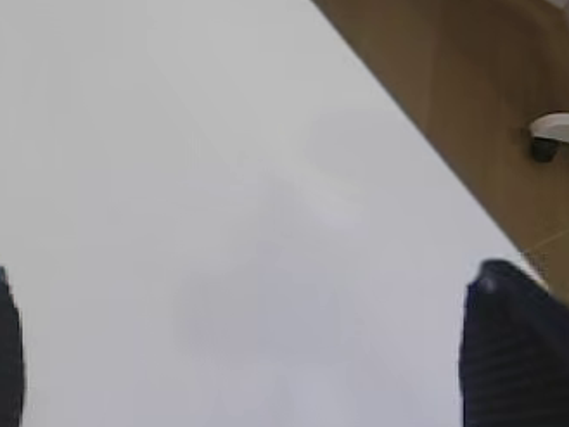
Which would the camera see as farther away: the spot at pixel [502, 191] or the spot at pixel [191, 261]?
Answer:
spot at pixel [502, 191]
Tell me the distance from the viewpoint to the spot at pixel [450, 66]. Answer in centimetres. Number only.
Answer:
157.0
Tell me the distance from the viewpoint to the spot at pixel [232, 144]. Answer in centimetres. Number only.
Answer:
41.3
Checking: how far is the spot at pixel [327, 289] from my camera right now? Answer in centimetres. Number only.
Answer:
38.2
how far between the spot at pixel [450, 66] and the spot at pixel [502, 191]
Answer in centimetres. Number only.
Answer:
27.8
